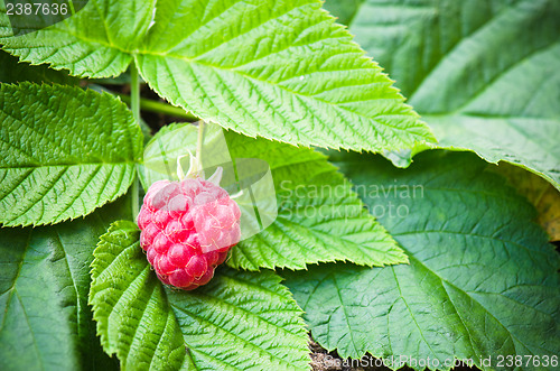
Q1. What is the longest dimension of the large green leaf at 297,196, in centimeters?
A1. 5.4 centimeters

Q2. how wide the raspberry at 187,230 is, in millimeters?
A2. 19 millimeters

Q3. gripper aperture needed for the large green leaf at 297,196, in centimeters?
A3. 2.6 centimeters

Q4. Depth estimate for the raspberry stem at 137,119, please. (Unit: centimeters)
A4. 13.2 centimeters

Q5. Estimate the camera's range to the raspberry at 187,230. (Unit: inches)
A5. 4.4 inches

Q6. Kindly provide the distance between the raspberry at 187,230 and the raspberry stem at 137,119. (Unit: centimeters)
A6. 3.1 centimeters

